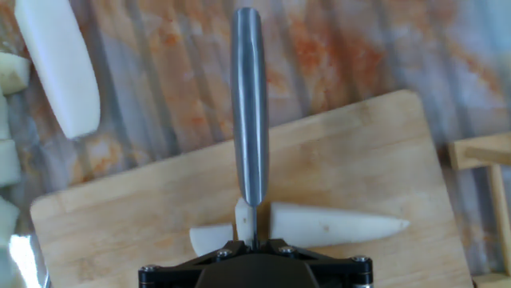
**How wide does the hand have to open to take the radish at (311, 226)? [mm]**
Approx. 26 mm.

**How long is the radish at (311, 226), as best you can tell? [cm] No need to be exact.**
Approx. 9 cm.

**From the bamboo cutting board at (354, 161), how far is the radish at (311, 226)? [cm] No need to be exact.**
Approx. 6 cm.

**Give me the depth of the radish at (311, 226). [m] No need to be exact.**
Approx. 0.27 m.

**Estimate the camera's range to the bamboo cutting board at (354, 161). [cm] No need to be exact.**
Approx. 29 cm.

